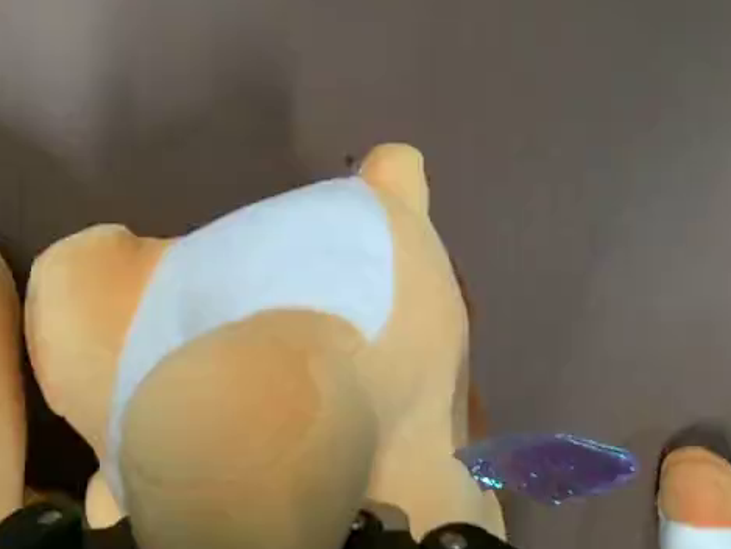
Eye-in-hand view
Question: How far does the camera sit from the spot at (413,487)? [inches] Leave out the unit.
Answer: 5.2

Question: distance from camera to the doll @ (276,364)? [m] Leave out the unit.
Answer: 0.107

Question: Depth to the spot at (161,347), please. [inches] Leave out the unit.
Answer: 5.1

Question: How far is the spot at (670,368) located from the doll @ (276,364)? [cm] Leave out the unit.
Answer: 22.7

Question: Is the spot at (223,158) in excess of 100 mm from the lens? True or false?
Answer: True

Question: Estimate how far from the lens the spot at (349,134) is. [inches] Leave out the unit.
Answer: 8.6

